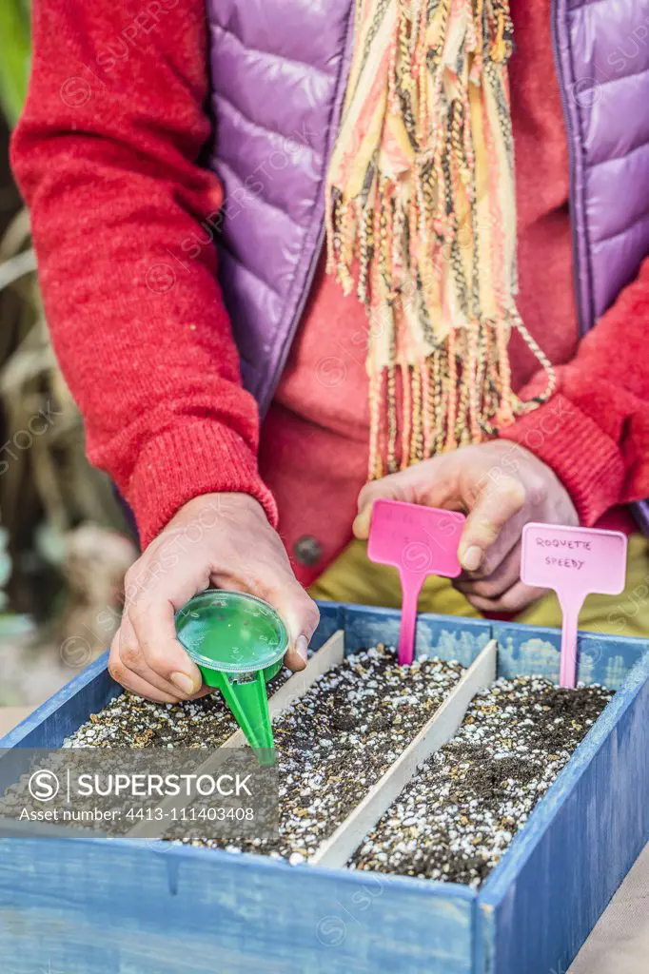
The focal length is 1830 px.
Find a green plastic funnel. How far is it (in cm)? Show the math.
Location: (236, 654)
Opposite edges: (210, 589), (273, 760)
Size in pixels = √((273 - 210)² + (760 - 589)²) = 182 px
Physical size ≈ 9.3 cm
Distance from the camera = focal length · physical size / size in pixels = 1830 · 9.3 / 182 = 93.5 cm
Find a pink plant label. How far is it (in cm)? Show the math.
Location: (414, 554)
Opposite edges: (408, 664), (416, 504)
Size in pixels = √((416 - 408)² + (664 - 504)²) = 160 px
Physical size ≈ 9.4 cm
Distance from the camera = focal length · physical size / size in pixels = 1830 · 9.4 / 160 = 107.5 cm
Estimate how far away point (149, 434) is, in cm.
104.1
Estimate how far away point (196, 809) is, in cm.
87.5
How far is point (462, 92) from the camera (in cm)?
102.4
